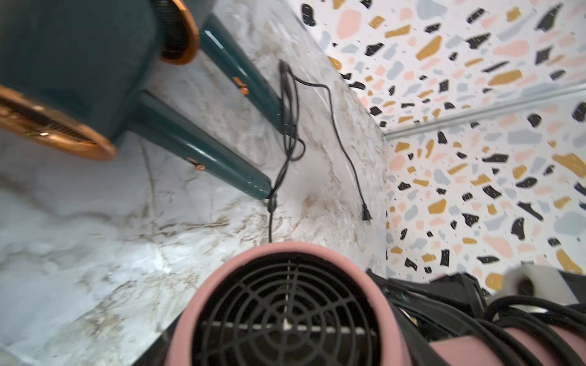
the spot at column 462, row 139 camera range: 71 centimetres
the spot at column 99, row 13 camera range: 12 centimetres
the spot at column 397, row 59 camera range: 52 centimetres
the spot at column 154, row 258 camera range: 20 centimetres
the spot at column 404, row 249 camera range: 76 centimetres
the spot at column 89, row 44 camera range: 12 centimetres
